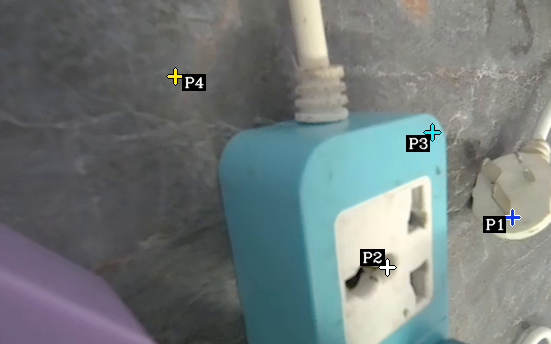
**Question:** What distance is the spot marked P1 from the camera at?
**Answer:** 14.8cm or so.

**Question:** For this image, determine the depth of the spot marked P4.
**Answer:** I'd estimate 8.8cm.

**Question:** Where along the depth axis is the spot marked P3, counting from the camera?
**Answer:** It's about 9.2cm away.

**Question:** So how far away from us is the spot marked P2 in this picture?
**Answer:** 8.8cm.

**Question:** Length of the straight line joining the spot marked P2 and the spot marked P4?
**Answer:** My estimate is 6.2cm.

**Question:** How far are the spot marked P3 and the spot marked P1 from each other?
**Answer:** Close to 8.5cm.

